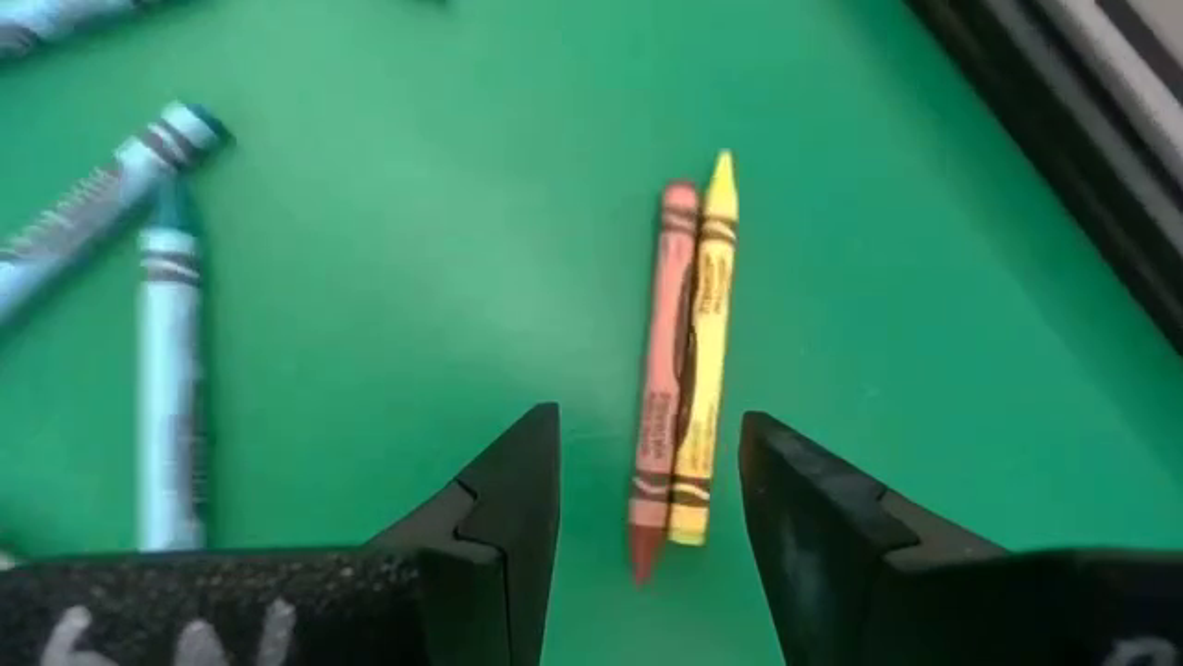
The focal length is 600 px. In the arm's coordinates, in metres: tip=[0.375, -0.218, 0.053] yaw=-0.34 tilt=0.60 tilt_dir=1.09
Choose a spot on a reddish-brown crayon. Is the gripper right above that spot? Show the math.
Reddish-brown crayon: at (657, 372)
Spot straight below the gripper: (646, 441)
Offset right in the picture ≈ 0.003 m
Offset up in the picture ≈ 0.014 m
Picture right, in the arm's axes = (cos(yaw), sin(yaw)) = (cos(-0.34), sin(-0.34)) = (0.943, -0.333)
Picture up, in the arm's axes = (-sin(yaw), cos(yaw)) = (0.333, 0.943)
Move = offset right · picture right + offset up · picture up = 0.003 · (0.943, -0.333) + 0.014 · (0.333, 0.943) = (0.007, 0.012) m
Goal = tip + move = (0.375, -0.218) + (0.007, 0.012) = (0.382, -0.206) m
Length of the move = √(0.007² + 0.012²) = 0.014 m
Lined up (within 0.02 m)? 0.014 < 0.02, so yes
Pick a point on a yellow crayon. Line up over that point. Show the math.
Yellow crayon: at (703, 352)
Spot straight below the gripper: (646, 441)
Offset right in the picture ≈ 0.012 m
Offset up in the picture ≈ 0.018 m
Picture right, in the arm's axes = (cos(yaw), sin(yaw)) = (cos(-0.34), sin(-0.34)) = (0.943, -0.333)
Picture up, in the arm's axes = (-sin(yaw), cos(yaw)) = (0.333, 0.943)
Move = offset right · picture right + offset up · picture up = 0.012 · (0.943, -0.333) + 0.018 · (0.333, 0.943) = (0.017, 0.013) m
Goal = tip + move = (0.375, -0.218) + (0.017, 0.013) = (0.392, -0.205) m
Length of the move = √(0.017² + 0.013²) = 0.021 m
Lined up before the move (within 0.02 m)? 0.021 ≥ 0.02, so no
